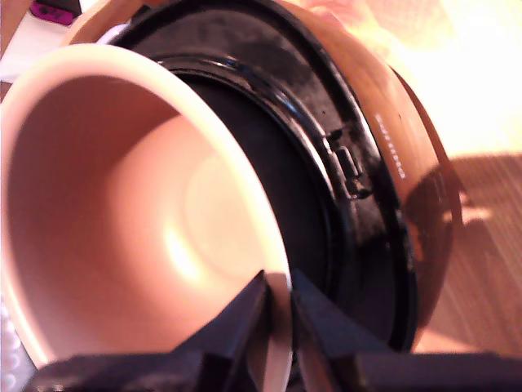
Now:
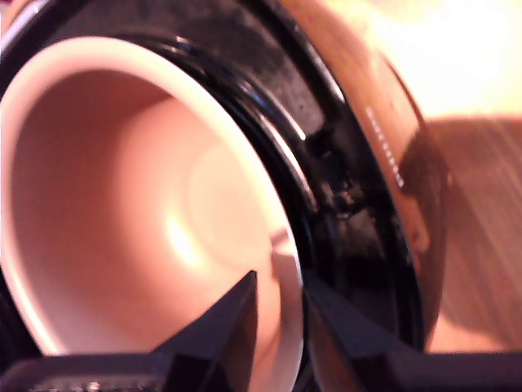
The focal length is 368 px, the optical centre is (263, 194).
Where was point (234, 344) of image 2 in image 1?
on the gripper
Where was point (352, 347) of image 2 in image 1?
on the gripper
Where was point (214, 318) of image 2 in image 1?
on the gripper
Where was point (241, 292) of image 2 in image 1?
on the gripper
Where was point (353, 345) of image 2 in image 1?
on the gripper
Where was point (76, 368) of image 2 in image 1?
on the gripper
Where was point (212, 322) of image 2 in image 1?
on the gripper
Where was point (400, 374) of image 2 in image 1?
on the gripper
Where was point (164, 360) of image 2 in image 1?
on the gripper
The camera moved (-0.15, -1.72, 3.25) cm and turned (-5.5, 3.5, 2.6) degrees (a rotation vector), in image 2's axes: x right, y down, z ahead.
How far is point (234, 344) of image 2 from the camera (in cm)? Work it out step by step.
Match in image 1: it moves with the camera, so can't triangulate
Estimated depth ≈ 9.2 cm
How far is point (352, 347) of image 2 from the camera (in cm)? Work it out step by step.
Match in image 1: it moves with the camera, so can't triangulate
Estimated depth ≈ 8.0 cm
